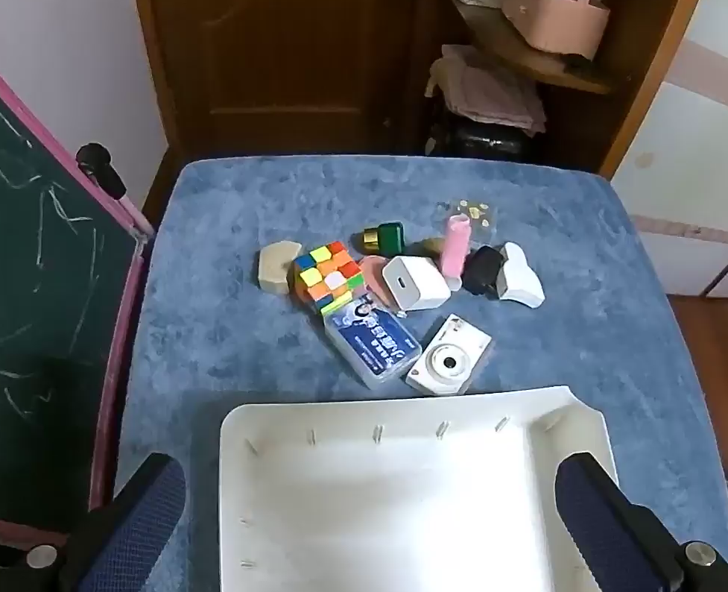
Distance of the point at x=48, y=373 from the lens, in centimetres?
46.0
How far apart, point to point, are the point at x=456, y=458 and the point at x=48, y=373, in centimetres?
48.2
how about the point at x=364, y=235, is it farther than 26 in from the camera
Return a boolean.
False
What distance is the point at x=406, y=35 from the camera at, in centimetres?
126.8
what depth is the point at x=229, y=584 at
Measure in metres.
0.266
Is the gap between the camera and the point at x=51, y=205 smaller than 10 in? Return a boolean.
False
